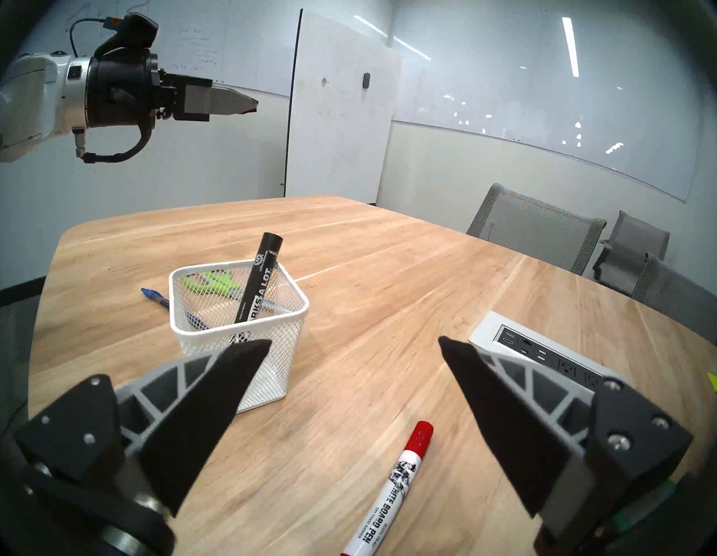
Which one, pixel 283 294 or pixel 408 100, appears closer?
pixel 283 294

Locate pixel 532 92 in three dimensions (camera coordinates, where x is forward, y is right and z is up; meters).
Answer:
(1.911, 1.428, 1.500)

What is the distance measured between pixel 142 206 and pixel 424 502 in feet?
6.887

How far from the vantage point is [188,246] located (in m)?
0.508

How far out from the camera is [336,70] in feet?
6.334

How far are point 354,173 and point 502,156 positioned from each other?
4.406ft

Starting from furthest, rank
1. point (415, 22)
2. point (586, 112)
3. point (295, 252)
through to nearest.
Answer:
point (415, 22) > point (586, 112) > point (295, 252)

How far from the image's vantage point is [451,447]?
0.778ft

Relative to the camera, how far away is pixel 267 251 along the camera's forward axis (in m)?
0.246

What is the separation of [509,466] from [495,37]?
9.963 feet

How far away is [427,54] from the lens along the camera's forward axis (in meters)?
2.335

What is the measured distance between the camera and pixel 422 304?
0.459 meters

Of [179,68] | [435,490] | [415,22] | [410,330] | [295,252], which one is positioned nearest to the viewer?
[435,490]

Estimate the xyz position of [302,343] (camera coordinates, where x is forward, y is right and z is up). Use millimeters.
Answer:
(330, -68, -79)

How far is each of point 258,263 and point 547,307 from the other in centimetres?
55.5

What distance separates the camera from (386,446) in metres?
0.230

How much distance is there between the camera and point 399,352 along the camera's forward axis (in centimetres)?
34.4

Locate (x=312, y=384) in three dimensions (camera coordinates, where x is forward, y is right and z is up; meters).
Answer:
(0.278, -0.047, -0.110)

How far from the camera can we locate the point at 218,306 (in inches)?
9.97

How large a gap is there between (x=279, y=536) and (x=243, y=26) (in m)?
2.418

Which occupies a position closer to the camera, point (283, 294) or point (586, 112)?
point (283, 294)

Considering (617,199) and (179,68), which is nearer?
(179,68)

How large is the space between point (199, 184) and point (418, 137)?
2.076 meters
